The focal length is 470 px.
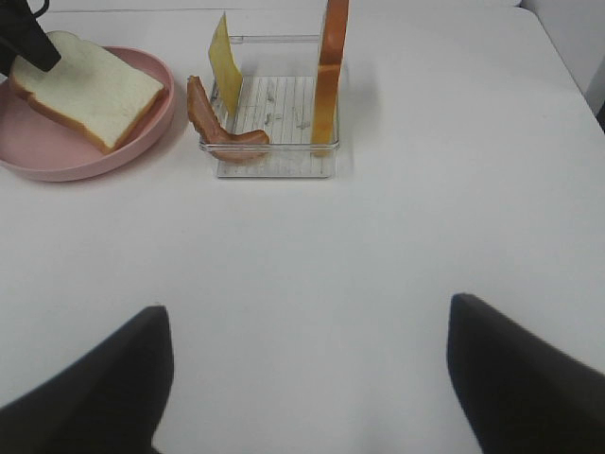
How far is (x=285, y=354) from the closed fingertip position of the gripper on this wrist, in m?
0.255

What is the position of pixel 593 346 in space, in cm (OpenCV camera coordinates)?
(21.9, 10.3, 35.9)

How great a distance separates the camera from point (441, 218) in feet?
1.441

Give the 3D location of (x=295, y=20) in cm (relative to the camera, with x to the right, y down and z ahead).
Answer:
(-1.0, -26.4, 66.2)

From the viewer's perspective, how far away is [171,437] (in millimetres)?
328

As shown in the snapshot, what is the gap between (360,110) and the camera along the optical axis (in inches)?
21.33

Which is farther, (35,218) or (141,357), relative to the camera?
(35,218)

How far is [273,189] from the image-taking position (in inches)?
18.46

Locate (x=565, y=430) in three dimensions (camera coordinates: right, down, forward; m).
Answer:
(0.040, 0.033, 0.072)

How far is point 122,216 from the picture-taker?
454 mm

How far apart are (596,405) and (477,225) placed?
1.251 ft

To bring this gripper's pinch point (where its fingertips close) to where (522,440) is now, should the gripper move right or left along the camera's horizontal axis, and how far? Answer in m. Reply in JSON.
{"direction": "right", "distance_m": 0.040}

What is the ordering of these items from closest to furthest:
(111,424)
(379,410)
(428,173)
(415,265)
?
(111,424) → (379,410) → (415,265) → (428,173)

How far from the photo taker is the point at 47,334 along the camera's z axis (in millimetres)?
379

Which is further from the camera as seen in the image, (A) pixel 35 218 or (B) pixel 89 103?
(B) pixel 89 103

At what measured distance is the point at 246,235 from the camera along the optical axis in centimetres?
43.4

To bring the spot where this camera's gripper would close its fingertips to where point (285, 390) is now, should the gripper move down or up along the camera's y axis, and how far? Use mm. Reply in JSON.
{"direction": "down", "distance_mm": 100}

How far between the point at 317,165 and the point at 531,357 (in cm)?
39.3

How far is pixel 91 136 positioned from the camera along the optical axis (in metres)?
0.489

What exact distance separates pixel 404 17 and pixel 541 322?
45.8 centimetres

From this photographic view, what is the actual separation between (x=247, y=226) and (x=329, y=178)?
0.324 feet

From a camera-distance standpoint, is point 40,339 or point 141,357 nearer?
point 141,357

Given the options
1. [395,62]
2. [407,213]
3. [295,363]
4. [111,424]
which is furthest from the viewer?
[395,62]

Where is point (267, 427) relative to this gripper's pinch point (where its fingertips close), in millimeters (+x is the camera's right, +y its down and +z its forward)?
(-24, 120, 209)

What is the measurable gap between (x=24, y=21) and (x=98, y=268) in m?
0.231

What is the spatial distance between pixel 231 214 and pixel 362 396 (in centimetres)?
20.3

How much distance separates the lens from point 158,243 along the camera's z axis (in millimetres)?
432
